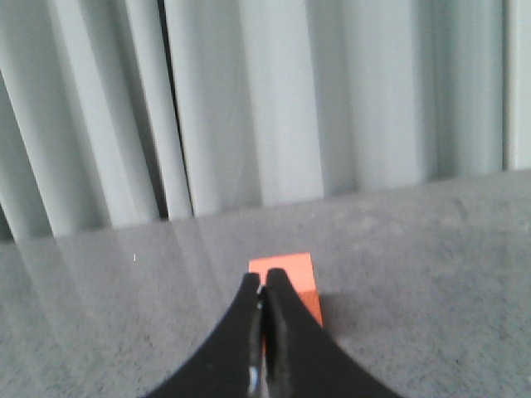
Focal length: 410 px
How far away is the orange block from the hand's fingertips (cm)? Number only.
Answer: 25.8
